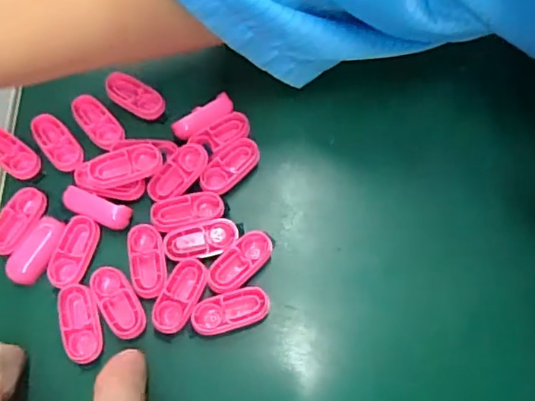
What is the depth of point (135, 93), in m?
0.287
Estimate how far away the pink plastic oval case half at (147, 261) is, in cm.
25.1
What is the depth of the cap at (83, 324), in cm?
23.7
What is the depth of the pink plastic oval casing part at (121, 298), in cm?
24.3
